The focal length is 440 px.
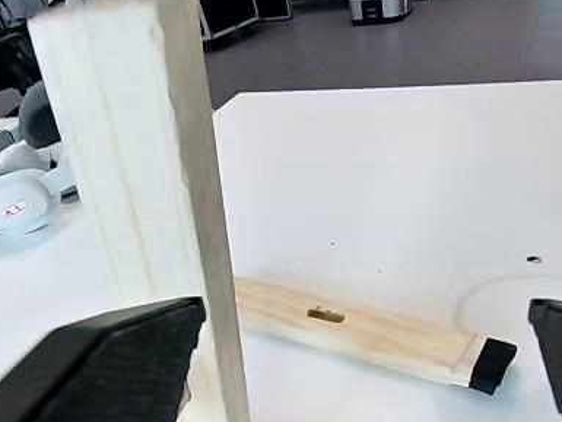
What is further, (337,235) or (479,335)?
(337,235)

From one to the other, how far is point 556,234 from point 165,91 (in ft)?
1.137

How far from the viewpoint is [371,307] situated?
30.9 centimetres

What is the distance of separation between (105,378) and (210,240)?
0.079 metres

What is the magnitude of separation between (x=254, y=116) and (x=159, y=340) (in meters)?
0.671

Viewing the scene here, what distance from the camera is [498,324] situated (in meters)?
0.285

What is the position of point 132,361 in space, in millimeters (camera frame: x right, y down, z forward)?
(-23, 24, 71)

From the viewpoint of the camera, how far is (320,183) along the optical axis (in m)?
0.512

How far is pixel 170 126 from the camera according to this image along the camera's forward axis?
12.4 centimetres

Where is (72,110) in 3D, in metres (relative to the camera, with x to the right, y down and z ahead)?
(-0.053, -0.025, 0.134)

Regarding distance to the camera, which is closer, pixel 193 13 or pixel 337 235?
pixel 193 13

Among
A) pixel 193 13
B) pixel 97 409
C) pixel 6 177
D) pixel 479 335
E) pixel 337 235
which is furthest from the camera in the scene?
pixel 6 177

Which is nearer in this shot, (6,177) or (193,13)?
(193,13)

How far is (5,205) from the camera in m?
0.551

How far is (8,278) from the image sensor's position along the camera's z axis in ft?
1.678

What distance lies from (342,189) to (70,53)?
380 millimetres

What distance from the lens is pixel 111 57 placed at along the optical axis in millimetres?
123

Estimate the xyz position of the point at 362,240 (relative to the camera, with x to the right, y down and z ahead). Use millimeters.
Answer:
(76, 27, 406)

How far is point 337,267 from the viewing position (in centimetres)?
38.2

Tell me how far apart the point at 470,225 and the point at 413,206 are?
6.4 cm

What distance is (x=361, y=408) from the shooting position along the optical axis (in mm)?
264

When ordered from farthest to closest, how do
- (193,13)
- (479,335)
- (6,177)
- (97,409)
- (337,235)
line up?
(6,177) > (337,235) > (479,335) > (193,13) > (97,409)
